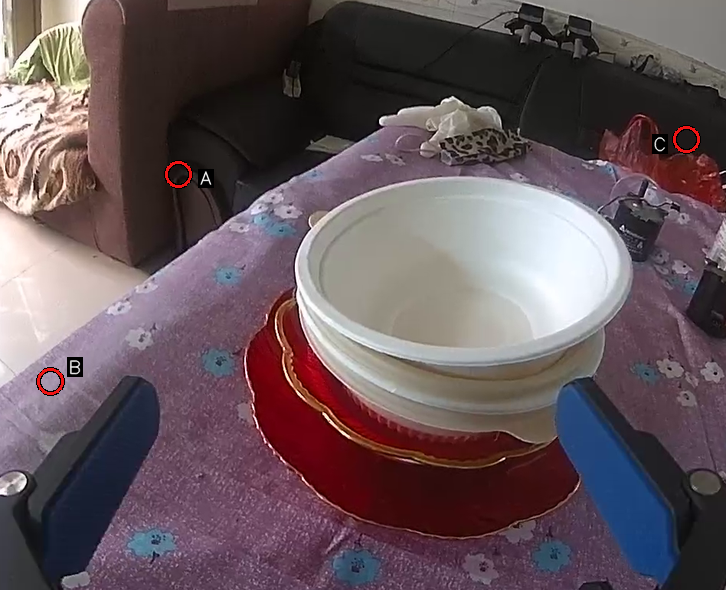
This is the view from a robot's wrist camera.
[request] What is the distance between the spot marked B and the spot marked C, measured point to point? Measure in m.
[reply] About 1.702 meters.
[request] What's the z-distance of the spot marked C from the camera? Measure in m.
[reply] About 1.232 meters from the camera.
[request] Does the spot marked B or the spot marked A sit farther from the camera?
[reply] I think the spot marked A.
